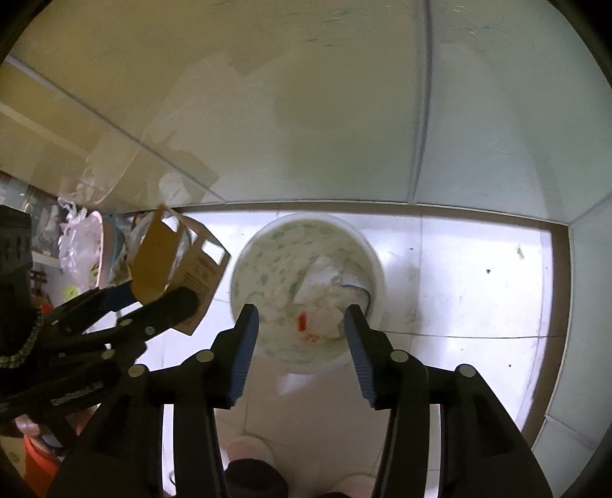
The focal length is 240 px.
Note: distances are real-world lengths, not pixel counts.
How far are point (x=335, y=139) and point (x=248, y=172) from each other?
Looks like 140 mm.
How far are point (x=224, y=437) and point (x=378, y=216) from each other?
Looks like 605 mm.
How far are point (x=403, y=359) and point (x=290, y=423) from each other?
Looks like 437 mm.
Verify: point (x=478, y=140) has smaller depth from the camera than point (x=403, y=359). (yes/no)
no
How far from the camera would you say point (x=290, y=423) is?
Approximately 381 mm.
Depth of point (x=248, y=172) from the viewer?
Approximately 301 mm.
